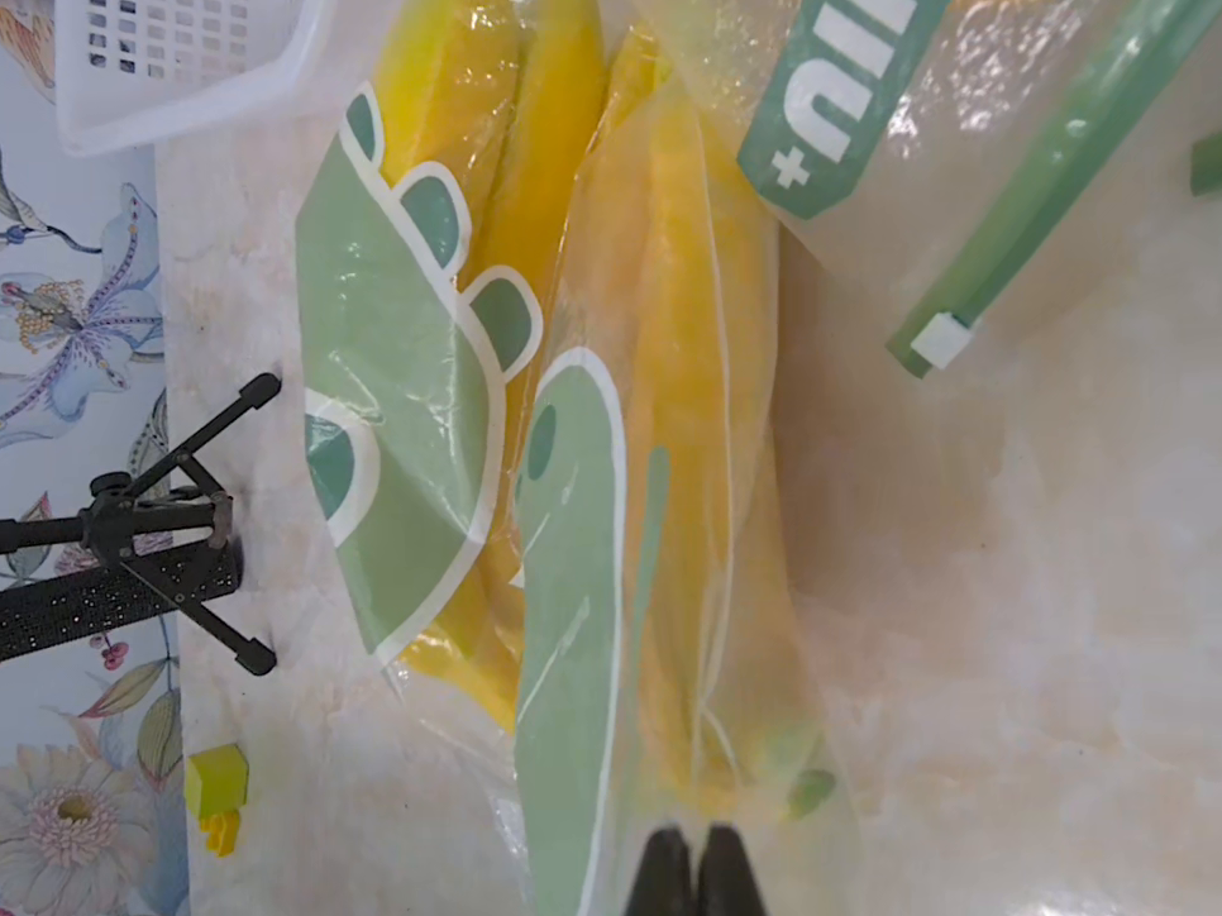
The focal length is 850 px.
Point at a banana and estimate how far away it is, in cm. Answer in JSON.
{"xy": [447, 74], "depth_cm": 22.2}
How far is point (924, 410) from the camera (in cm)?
23.6
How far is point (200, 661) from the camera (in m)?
0.644
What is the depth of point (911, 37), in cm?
15.2
